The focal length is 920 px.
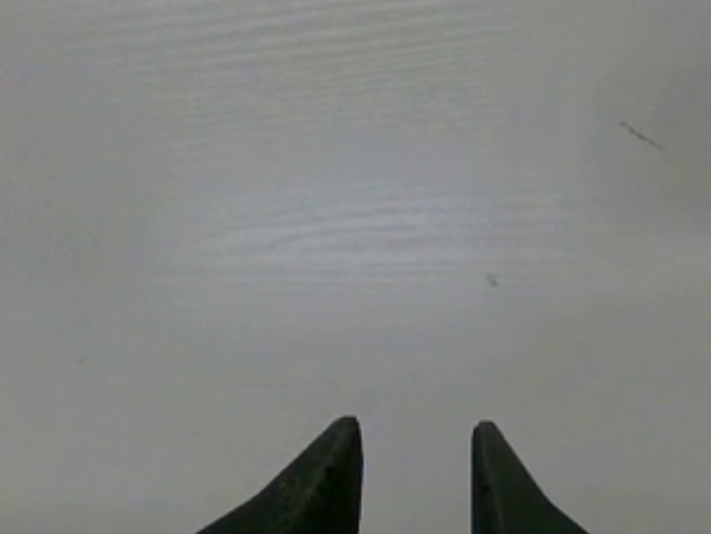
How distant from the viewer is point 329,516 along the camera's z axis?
0.393 feet

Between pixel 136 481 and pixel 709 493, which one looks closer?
pixel 709 493

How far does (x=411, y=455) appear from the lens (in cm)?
36.6

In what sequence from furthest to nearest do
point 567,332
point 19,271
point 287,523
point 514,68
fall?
point 19,271 > point 567,332 > point 514,68 > point 287,523

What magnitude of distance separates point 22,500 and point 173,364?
0.407 feet

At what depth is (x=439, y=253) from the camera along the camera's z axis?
320mm

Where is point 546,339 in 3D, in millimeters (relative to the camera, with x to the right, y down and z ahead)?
(69, 26, 325)

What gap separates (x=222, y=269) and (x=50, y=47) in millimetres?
94

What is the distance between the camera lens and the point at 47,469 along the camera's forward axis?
421mm

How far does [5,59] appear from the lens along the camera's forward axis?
32.6 cm

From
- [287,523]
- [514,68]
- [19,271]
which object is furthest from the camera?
[19,271]

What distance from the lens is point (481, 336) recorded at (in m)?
0.331

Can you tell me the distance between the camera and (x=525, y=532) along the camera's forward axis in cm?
9.4

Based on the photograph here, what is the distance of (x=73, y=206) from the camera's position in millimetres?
349

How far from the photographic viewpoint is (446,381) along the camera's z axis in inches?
13.57

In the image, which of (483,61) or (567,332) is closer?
(483,61)

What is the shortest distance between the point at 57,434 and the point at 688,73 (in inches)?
11.76

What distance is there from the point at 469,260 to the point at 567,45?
0.081 metres

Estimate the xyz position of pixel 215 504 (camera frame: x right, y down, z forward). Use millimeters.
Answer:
(-61, 105, 407)

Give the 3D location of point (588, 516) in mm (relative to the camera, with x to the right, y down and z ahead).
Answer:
(94, 101, 359)

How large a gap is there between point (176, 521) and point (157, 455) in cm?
3.8

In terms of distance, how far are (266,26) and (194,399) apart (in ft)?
0.521

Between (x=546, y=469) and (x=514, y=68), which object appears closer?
(x=514, y=68)
